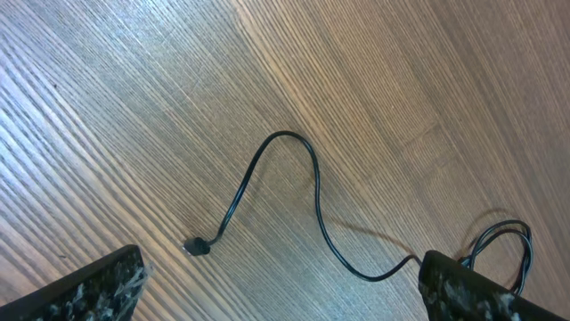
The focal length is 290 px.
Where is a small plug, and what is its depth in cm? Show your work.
Position in the image: (197, 246)
Edge pixels: (183, 246), (209, 246)
Span in pixels = 209 - 183 = 26 px
True span ≈ 2.0 cm
Distance = focal length * true span / span in pixels = 290 * 2.0 / 26 = 22.3 cm
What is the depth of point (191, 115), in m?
0.21
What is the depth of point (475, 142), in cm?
26.5
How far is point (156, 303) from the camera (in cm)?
22.7
